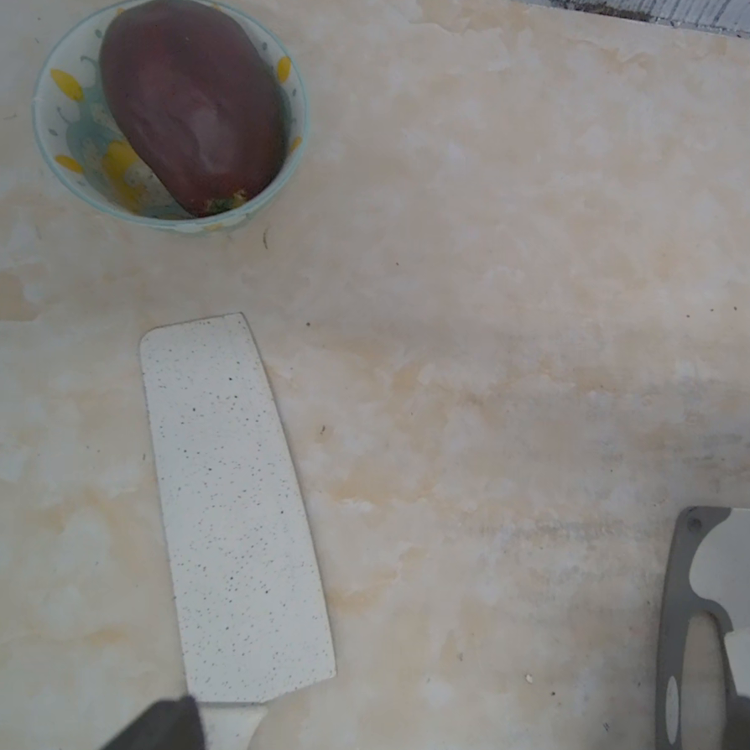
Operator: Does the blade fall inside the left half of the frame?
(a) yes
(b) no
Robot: a
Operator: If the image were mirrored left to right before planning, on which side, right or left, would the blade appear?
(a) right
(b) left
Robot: a
